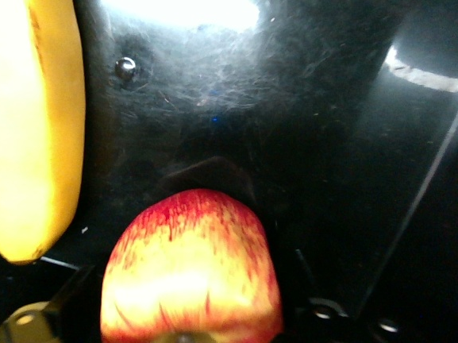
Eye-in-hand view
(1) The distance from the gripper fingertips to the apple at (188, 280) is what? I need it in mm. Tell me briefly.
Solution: approx 73 mm
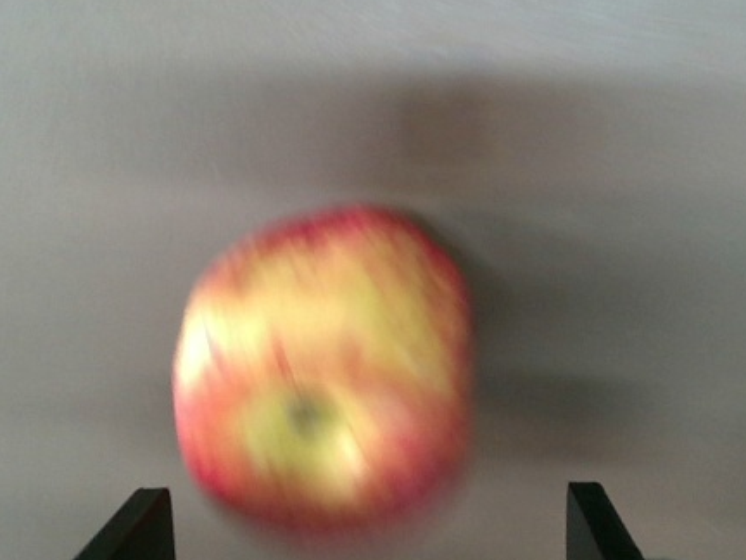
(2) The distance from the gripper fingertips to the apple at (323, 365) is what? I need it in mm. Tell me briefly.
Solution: approx 52 mm
